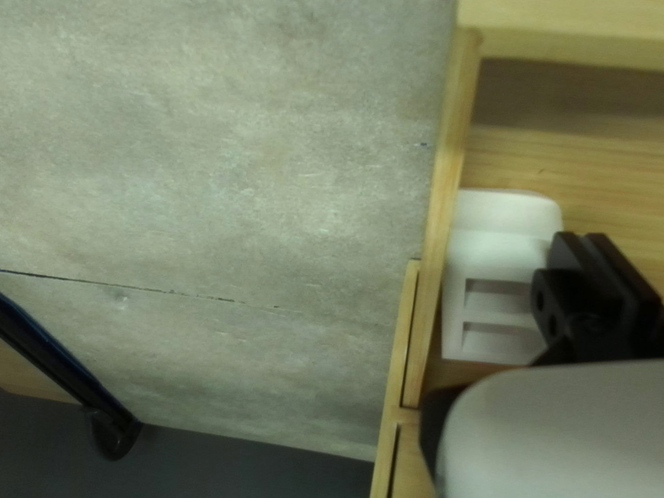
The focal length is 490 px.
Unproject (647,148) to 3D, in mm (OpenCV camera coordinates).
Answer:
(107, -34, 159)

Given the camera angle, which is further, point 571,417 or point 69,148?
point 69,148

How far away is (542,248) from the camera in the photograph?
0.546 ft

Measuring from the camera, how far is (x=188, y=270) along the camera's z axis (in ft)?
1.009

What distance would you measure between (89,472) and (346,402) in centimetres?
36.0

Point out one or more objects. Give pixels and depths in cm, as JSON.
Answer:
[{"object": "white block", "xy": [495, 228], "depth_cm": 17.3}, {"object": "open drawer", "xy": [623, 172], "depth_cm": 16.8}]

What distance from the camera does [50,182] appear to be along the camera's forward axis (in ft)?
0.877

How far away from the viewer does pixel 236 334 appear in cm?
36.3

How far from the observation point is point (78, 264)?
0.329 m

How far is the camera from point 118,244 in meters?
0.301

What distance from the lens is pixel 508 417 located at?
0.071m

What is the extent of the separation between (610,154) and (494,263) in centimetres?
5.5

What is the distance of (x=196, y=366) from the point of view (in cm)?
42.8

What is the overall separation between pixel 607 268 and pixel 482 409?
0.247 feet

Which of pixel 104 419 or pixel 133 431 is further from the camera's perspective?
pixel 133 431

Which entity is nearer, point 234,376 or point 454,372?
point 454,372

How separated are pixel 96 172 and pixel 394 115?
0.154 meters

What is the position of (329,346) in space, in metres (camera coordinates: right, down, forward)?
(-0.002, 0.068, 0.347)
